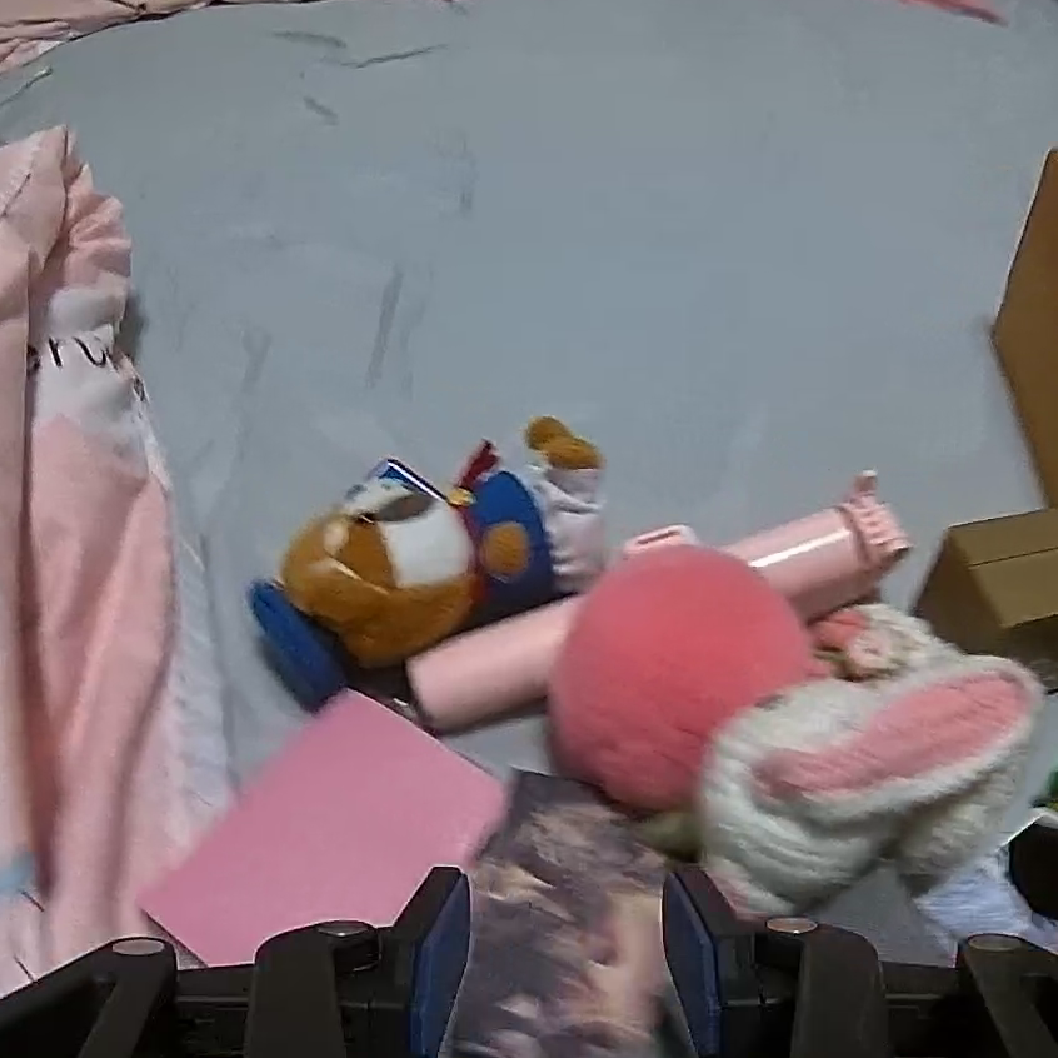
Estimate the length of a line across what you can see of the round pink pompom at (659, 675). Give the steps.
True span: about 8.0 cm
Edges: (564, 764), (764, 578)
Span in pixels = sqrt((764 - 564)^2 + (764 - 578)^2) = 273 px
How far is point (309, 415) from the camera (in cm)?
40.4
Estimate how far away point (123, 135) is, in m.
0.61
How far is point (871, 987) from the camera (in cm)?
8.6
